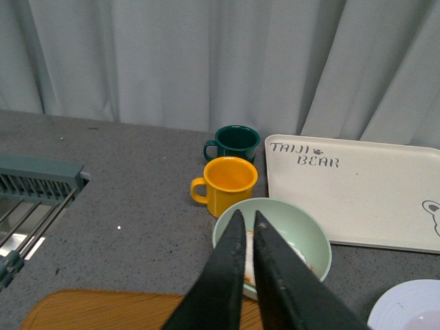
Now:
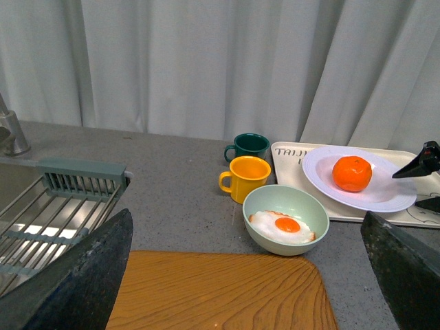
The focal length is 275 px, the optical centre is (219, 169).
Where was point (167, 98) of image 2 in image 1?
[138, 80]
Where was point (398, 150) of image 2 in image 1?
[423, 146]
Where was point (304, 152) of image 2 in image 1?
[306, 148]
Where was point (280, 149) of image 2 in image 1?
[277, 144]
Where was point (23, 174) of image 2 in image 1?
out of view
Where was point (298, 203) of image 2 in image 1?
[292, 223]
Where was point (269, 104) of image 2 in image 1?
[262, 89]
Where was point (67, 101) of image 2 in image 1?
[21, 83]
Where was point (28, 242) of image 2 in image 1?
out of view
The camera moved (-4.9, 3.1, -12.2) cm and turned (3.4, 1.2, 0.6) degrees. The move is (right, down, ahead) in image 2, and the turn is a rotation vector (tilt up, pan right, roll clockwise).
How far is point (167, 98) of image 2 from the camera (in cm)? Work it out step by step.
In image 1: (138, 80)
Lens distortion: small
With the camera's turn undone = (138, 80) rotated by (-3.4, -1.2, -0.6) degrees = (132, 98)
Disparity in x = 132 - 167 = -35 px
Pixels from centre = 132 - 219 = -87 px
Depth = (focal length * move right - pixels from centre * move ahead) / disparity = (275 * (-4.9) - (-87) * (-12.2)) / (-35) = (-1347.5 - 1061.4) / (-35) = -2408.9 / (-35) = 68.8 cm
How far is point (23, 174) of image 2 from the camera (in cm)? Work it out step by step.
In image 1: out of view, so can't triangulate
Estimated depth: about 62.4 cm
